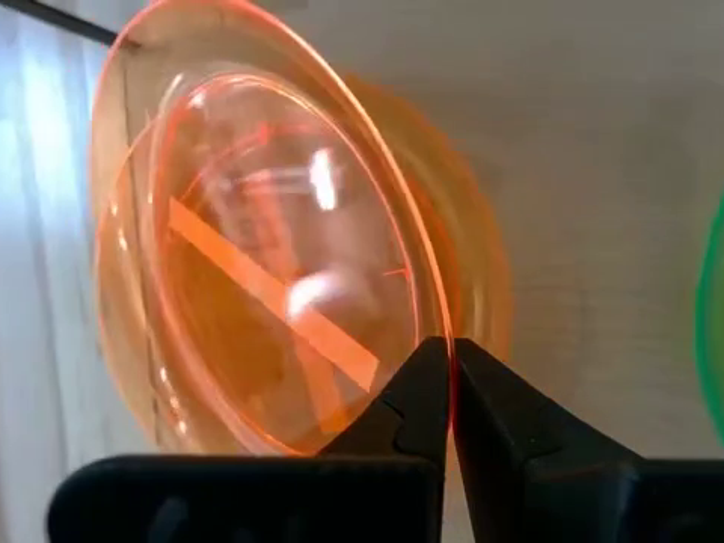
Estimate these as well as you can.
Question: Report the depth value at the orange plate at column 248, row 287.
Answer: 177 mm, roughly.

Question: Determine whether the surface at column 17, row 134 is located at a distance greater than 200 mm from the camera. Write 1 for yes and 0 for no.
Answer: 1

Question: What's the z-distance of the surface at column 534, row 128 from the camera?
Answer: 140 mm, roughly.

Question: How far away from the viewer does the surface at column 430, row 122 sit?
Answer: Somewhere near 152 mm.

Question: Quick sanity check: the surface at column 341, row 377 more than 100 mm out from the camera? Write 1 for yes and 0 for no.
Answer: 1

